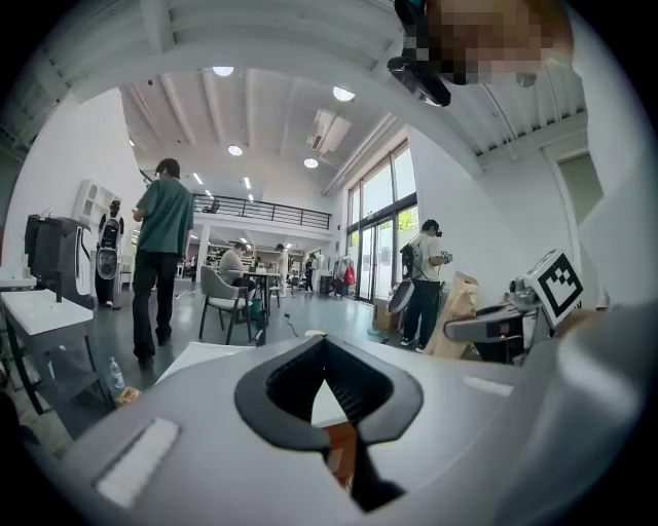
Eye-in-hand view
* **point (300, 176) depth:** 21.4 ft
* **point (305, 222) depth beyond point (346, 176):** 2.9 ft
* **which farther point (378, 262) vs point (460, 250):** point (378, 262)
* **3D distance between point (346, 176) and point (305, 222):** 8.1 ft
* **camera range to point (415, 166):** 8.9 ft
